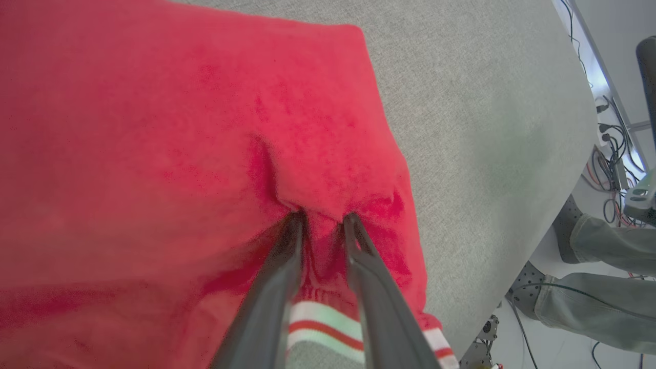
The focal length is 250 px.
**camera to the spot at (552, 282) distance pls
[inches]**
25.6 inches

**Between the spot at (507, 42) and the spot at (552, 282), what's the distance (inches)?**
28.3 inches

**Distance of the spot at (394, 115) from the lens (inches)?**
7.2 inches

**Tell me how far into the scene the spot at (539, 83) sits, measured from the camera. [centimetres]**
28.0 centimetres

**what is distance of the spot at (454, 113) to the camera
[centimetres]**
21.0 centimetres

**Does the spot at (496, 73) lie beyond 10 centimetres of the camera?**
Yes

